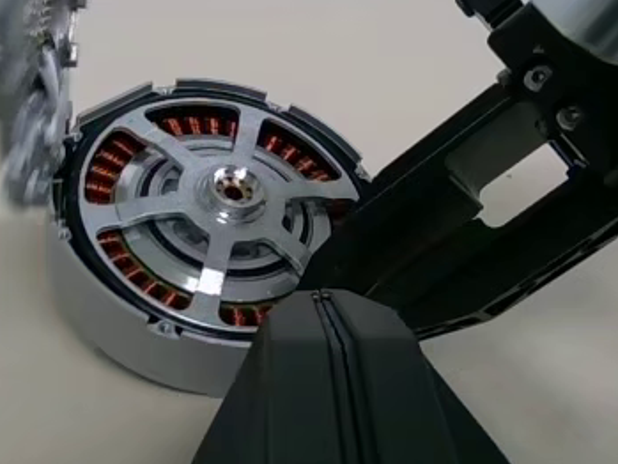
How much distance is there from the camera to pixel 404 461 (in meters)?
0.061

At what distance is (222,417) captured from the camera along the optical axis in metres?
0.076

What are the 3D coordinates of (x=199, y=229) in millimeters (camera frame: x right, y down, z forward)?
(-27, 0, 173)

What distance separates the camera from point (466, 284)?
0.482 feet

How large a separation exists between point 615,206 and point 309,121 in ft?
0.327

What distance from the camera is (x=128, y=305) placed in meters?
0.157

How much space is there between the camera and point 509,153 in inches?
5.79

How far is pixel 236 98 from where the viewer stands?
0.206 m

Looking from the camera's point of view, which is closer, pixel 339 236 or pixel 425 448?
pixel 425 448

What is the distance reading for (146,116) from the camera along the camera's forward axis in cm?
19.2

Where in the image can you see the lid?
(23, 23)

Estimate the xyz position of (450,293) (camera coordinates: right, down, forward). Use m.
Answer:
(0.030, 0.013, 0.148)

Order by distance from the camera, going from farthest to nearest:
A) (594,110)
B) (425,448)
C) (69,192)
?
(69,192), (594,110), (425,448)

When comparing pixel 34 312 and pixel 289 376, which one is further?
pixel 34 312

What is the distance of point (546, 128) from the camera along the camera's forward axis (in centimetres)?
14.0

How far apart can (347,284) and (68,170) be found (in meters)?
0.077

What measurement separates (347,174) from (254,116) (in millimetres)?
32

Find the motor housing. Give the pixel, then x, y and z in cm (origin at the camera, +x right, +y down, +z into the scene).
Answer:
(110,317), at (-4.7, 2.0, 16.0)

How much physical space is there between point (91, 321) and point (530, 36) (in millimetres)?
116
